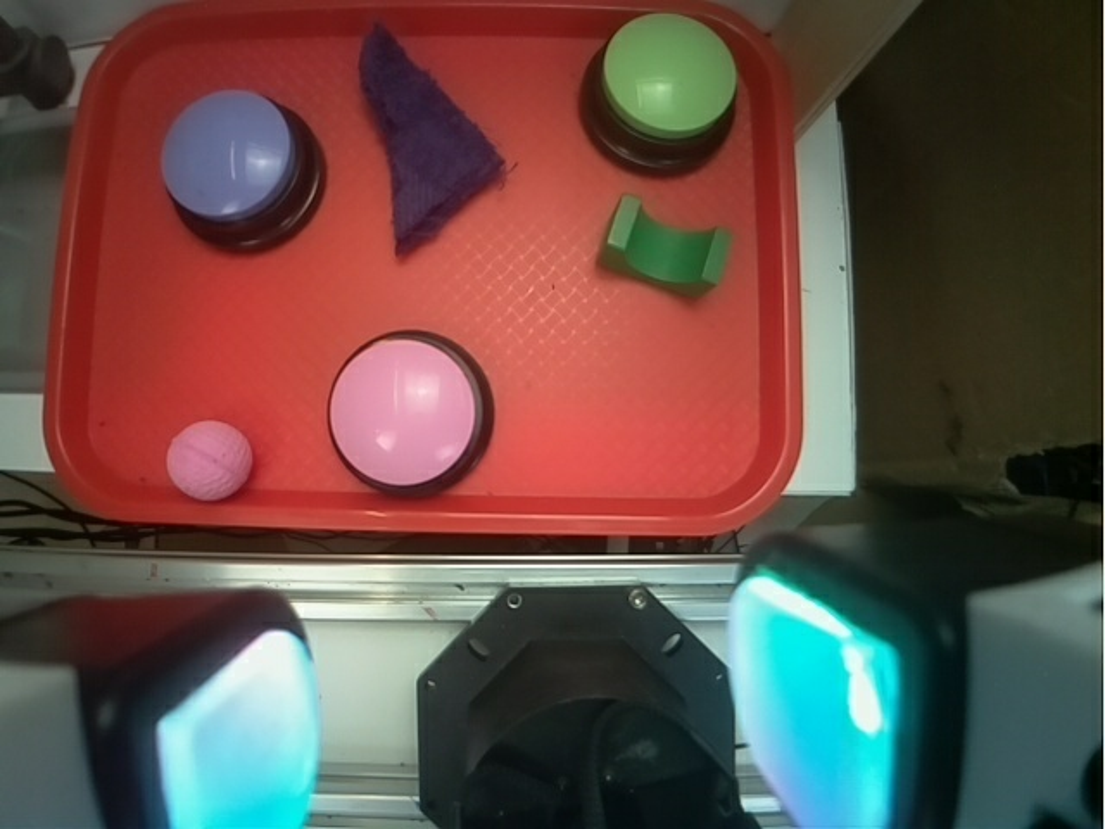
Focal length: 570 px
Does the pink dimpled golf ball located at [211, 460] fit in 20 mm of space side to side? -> no
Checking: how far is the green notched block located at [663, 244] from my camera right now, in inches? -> ~11.6 in
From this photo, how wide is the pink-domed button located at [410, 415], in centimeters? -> ~7.9 cm
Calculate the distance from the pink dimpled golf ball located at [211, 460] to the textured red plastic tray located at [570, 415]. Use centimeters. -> ~18.1 cm
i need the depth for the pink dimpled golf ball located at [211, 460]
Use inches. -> ~10.7 in
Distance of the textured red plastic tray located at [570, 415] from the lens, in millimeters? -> ~303 mm
